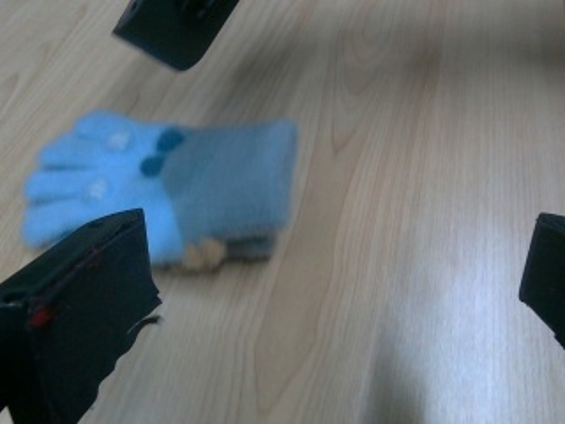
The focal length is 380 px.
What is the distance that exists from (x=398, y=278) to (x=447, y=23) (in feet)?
0.642

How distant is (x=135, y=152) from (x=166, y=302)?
0.072 m

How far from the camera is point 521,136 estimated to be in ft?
0.653

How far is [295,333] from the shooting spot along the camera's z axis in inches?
6.09

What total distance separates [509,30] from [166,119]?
0.231 m

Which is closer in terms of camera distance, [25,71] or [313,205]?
[313,205]

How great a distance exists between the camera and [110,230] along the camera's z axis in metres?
0.068

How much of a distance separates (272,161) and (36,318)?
0.370 ft

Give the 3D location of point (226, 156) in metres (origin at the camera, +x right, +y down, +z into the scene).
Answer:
(-0.023, -0.024, 0.165)

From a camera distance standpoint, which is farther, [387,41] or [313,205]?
[387,41]

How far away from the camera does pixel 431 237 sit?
17.2 cm

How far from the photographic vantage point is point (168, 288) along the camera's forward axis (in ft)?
0.558

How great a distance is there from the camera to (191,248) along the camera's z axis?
15.7 centimetres

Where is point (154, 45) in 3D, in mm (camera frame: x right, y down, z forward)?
(-40, -52, 120)

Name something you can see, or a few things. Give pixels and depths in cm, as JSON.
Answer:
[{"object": "glove", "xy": [165, 189], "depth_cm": 16.7}]

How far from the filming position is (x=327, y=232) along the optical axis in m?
0.178

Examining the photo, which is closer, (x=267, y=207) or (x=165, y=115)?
(x=267, y=207)

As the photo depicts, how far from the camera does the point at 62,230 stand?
0.173 m
